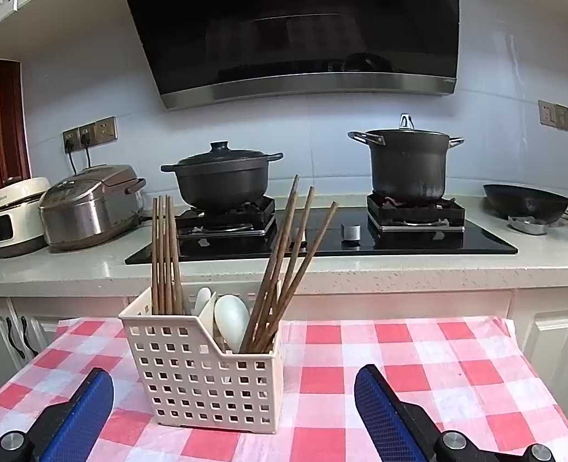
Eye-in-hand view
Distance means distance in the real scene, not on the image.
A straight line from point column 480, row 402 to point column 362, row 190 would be 0.830 m long.
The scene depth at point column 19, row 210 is 0.822 m.
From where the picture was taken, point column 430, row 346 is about 0.451 m away.
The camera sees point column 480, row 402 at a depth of 0.318 m.
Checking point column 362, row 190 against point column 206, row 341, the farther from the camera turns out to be point column 362, row 190.
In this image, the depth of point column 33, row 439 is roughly 0.055 m.
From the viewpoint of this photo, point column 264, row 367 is 0.286 m away.
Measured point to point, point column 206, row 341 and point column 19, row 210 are 0.942 m apart.
